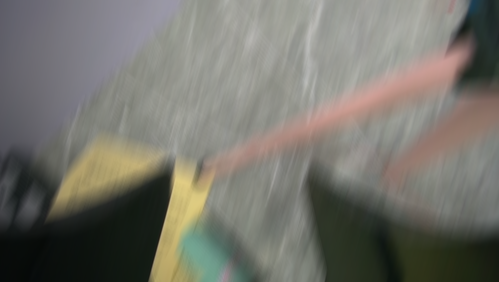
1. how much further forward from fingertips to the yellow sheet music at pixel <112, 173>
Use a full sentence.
The axial distance from the jaws to the yellow sheet music at pixel <112, 173> is 111 mm.
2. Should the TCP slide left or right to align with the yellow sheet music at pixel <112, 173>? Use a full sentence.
With respect to the fingers, the yellow sheet music at pixel <112, 173> is located on the left.
